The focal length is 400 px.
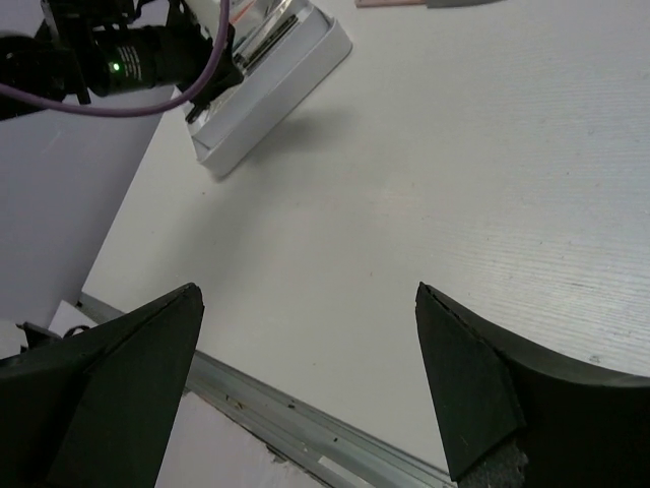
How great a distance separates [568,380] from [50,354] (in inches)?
3.89

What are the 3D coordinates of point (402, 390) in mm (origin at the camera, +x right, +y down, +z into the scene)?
(64, 116, 327)

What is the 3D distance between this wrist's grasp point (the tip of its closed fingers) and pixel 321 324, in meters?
0.254

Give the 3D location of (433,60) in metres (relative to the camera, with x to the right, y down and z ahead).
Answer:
(0.120, -0.211, 0.440)

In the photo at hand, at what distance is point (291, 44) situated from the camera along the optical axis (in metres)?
0.567

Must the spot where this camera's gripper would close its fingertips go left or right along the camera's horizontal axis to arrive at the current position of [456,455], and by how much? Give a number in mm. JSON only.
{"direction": "right", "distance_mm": 41}

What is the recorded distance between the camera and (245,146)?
22.30 inches

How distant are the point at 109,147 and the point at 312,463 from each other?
698 millimetres

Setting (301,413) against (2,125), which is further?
(2,125)

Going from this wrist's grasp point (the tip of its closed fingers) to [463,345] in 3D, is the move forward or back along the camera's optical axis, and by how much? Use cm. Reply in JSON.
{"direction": "back", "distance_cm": 5.0}

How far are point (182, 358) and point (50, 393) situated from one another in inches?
2.46

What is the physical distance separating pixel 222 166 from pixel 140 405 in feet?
1.673

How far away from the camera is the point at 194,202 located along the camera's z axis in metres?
0.612

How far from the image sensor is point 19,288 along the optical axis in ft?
2.257

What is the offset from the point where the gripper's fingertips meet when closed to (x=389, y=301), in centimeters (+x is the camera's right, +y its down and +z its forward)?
(6.5, 3.0, 21.4)

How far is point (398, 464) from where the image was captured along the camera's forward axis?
0.311m

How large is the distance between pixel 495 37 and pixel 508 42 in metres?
0.018

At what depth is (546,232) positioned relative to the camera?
0.308m

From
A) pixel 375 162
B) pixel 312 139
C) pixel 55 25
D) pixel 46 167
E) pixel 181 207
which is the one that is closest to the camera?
pixel 55 25

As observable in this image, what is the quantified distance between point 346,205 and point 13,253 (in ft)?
2.003

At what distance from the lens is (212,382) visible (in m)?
0.461

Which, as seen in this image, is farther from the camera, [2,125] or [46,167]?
[46,167]

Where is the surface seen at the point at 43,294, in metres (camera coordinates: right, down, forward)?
(-0.513, 0.080, 0.715)

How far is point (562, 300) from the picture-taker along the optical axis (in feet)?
0.937

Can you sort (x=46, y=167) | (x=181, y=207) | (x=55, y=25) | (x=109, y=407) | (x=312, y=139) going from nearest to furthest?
(x=109, y=407)
(x=55, y=25)
(x=312, y=139)
(x=181, y=207)
(x=46, y=167)

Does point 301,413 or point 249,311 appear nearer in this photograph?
point 301,413

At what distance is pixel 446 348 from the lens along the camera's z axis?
11.4 centimetres
